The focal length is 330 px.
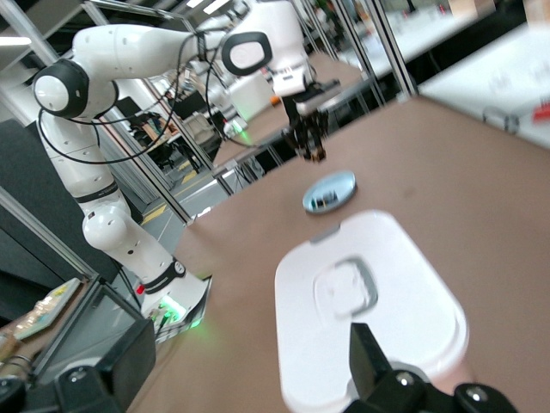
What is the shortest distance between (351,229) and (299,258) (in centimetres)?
10.8

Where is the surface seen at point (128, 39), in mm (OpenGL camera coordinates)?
(-294, 334, -653)

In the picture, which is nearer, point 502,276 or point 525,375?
point 525,375

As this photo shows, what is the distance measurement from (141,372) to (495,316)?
0.540 meters

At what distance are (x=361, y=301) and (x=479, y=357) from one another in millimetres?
194

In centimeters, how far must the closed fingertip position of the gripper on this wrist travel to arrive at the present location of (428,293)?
30.7

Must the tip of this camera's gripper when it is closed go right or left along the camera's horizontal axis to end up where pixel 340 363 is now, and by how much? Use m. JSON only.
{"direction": "right", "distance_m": 0.086}

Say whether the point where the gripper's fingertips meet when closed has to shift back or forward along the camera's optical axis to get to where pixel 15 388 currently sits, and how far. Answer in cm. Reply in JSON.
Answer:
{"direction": "back", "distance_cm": 6.1}

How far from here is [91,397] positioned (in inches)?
3.79

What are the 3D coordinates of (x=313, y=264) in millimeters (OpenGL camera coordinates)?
(62, -97, -570)

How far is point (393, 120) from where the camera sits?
1271mm

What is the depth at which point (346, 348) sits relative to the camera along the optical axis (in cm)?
40.1

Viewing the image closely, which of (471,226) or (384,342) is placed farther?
(471,226)

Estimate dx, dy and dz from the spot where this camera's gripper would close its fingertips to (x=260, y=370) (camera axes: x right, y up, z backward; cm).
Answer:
(-2.2, -26.5, -49.9)

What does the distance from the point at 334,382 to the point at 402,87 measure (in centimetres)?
133.0

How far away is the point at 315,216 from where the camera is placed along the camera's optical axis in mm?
1022

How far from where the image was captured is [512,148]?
2.553 ft

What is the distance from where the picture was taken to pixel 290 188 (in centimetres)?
128.1

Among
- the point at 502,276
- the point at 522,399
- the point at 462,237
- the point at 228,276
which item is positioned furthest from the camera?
the point at 228,276

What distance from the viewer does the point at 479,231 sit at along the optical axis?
641 millimetres

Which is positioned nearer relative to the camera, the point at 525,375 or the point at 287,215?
the point at 525,375

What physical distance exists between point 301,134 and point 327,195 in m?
0.311

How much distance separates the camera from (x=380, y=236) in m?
0.536

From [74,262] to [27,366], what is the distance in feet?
1.810

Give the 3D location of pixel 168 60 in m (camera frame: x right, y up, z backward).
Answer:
(-0.229, 0.311, -0.698)

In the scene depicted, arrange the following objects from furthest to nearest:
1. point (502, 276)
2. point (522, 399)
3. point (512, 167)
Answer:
point (512, 167) → point (502, 276) → point (522, 399)

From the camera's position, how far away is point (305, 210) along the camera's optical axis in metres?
1.085
